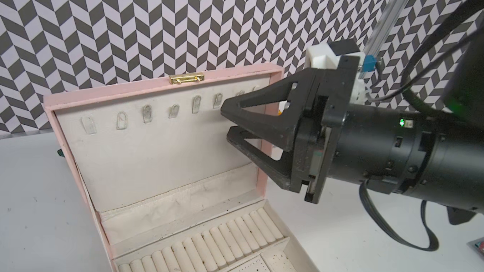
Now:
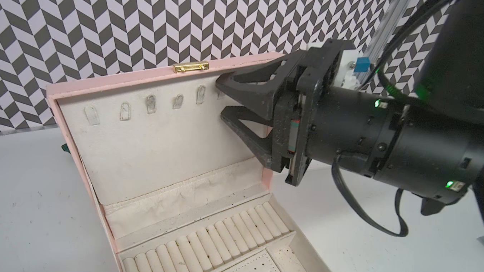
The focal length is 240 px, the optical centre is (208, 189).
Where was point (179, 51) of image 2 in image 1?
[175, 58]
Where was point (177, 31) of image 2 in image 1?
[173, 38]
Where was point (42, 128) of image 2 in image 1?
[37, 133]
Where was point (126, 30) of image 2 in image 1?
[123, 37]
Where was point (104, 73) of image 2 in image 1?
[100, 78]
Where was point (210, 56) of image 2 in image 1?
[206, 62]
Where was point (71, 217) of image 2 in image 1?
[66, 222]
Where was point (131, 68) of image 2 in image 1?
[127, 74]
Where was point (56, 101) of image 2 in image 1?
[53, 112]
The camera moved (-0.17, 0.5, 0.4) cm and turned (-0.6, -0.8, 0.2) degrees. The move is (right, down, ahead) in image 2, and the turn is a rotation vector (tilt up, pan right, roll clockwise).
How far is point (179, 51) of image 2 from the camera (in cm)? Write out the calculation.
Same point in image 1: (175, 58)
Lens distortion: small, but non-square pixels can throw off triangulation
Depth ~ 52.3 cm
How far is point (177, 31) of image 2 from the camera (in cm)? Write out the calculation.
Same point in image 1: (173, 38)
Lens distortion: small, but non-square pixels can throw off triangulation
Depth ~ 49.2 cm
